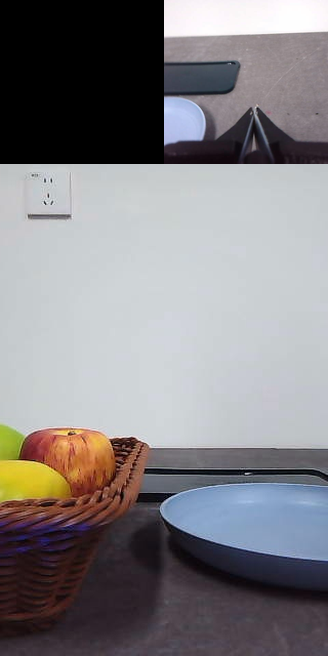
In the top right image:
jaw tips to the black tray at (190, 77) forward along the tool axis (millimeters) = 293
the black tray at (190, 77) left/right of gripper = left
